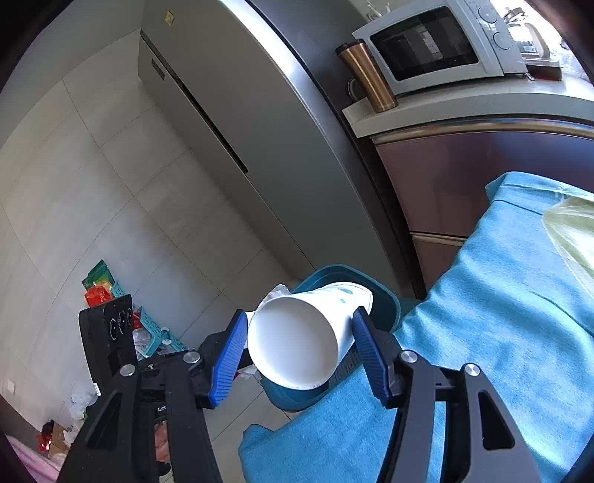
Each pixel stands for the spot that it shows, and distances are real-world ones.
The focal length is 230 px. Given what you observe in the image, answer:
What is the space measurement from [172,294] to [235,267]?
435mm

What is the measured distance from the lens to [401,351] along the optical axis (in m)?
0.076

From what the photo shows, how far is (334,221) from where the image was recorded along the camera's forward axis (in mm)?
736

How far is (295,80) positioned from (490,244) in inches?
20.18

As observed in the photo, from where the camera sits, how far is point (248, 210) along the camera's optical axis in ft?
3.981

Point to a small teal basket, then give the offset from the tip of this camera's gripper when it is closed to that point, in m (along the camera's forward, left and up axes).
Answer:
(156, 327), offset (0.931, 0.803, -0.356)

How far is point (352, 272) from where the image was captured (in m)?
0.330

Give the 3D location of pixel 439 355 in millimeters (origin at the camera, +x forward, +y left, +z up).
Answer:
(128, -99, -69)

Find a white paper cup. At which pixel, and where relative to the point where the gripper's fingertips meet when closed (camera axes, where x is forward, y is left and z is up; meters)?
(297, 345), offset (-0.015, 0.002, -0.010)

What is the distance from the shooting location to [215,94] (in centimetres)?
58.8

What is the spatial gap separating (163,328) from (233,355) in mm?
1356

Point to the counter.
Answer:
[445,108]

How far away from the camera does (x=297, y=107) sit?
1.509ft

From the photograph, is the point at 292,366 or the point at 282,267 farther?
the point at 282,267

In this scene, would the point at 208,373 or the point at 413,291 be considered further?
the point at 413,291

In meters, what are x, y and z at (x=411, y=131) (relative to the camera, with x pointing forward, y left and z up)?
(0.408, -0.252, 0.281)

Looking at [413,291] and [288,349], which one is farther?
[413,291]

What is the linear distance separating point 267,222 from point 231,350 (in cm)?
108.9

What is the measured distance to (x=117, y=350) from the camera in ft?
0.440

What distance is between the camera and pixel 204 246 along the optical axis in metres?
1.281
